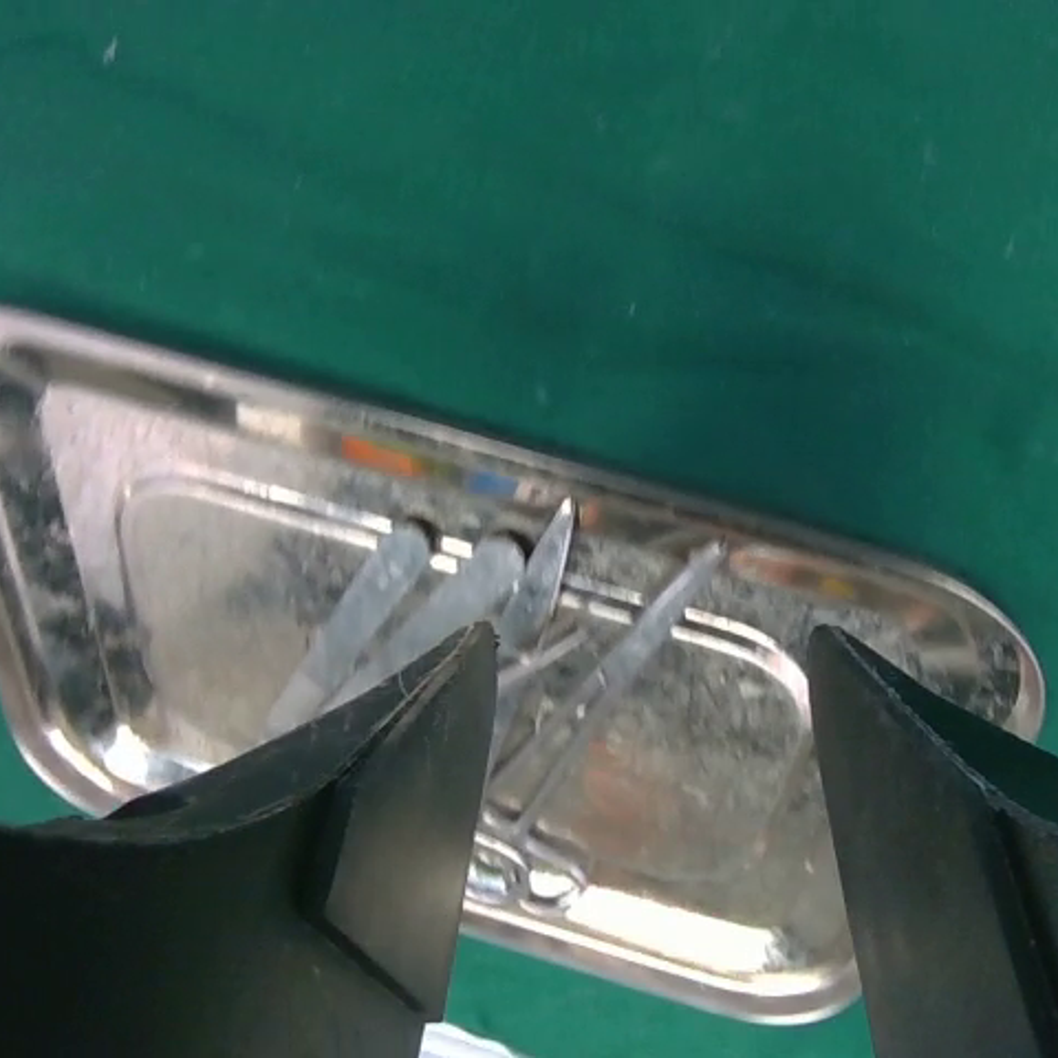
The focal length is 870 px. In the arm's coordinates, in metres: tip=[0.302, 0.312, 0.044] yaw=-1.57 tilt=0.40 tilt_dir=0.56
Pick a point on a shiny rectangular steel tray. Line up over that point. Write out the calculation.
Shiny rectangular steel tray: at (197, 549)
Going straight down, the gripper lands at: (686, 553)
Gap right in the picture ~ -0.118 m
Gap up in the picture ~ -0.015 m
Picture right, in the arm's axes = (cos(yaw), sin(yaw)) = (cos(-1.57), sin(-1.57)) = (0.001, -1.000)
Picture up, in the arm's axes = (-sin(yaw), cos(yaw)) = (1.000, 0.001)
Move = gap right * picture right + gap up * picture up = -0.118 * (0.001, -1.000) + (-0.015) * (1.000, 0.001) = (-0.015, 0.118) m
Goal = tip + move = (0.302, 0.312) + (-0.015, 0.118) = (0.287, 0.430) m
Length of the move = sqrt((-0.015)**2 + 0.118**2) = 0.119 m
Lined up before moving (within 0.02 m)? 0.119 >= 0.02, so no
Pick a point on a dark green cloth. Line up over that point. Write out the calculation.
Dark green cloth: at (966, 285)
Going straight down, the gripper lands at: (686, 553)
Gap right in the picture ~ 0.045 m
Gap up in the picture ~ 0.057 m
Picture right, in the arm's axes = (cos(yaw), sin(yaw)) = (cos(-1.57), sin(-1.57)) = (0.001, -1.000)
Picture up, in the arm's axes = (-sin(yaw), cos(yaw)) = (1.000, 0.001)
Move = gap right * picture right + gap up * picture up = 0.045 * (0.001, -1.000) + 0.057 * (1.000, 0.001) = (0.057, -0.045) m
Goal = tip + move = (0.302, 0.312) + (0.057, -0.045) = (0.359, 0.267) m
Length of the move = sqrt(0.057**2 + (-0.045)**2) = 0.073 m
Lined up before moving (within 0.02 m)? 0.073 >= 0.02, so no
